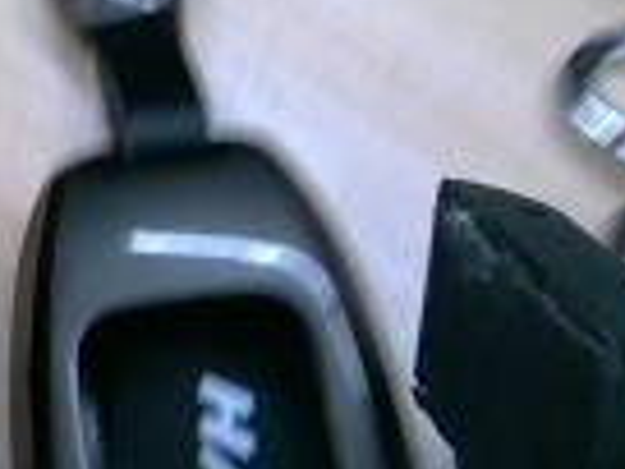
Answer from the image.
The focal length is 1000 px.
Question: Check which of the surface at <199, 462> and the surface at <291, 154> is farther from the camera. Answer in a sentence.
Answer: That's the surface at <291, 154>.

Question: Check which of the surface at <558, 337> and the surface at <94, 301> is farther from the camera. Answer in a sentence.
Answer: That's the surface at <94, 301>.

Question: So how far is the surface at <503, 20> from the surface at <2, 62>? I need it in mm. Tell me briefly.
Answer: Roughly 73 millimetres.

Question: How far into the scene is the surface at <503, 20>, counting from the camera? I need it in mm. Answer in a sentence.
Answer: The camera is 151 millimetres from the surface at <503, 20>.

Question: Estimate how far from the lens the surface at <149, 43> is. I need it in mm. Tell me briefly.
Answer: 131 millimetres, roughly.

